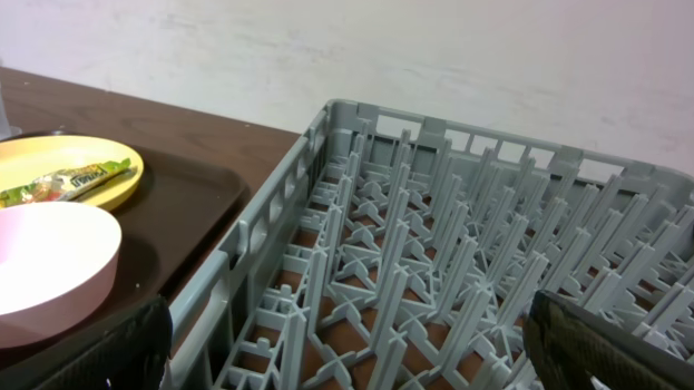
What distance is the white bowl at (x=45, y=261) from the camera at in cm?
29.0 centimetres
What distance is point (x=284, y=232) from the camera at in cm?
33.4 centimetres
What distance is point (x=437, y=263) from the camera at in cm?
35.4 centimetres
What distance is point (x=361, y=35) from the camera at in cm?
53.8 centimetres
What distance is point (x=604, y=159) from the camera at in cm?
49.3 centimetres
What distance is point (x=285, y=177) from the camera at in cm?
31.0 centimetres
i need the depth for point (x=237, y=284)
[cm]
23.8 centimetres
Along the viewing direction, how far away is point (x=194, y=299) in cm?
17.8 centimetres
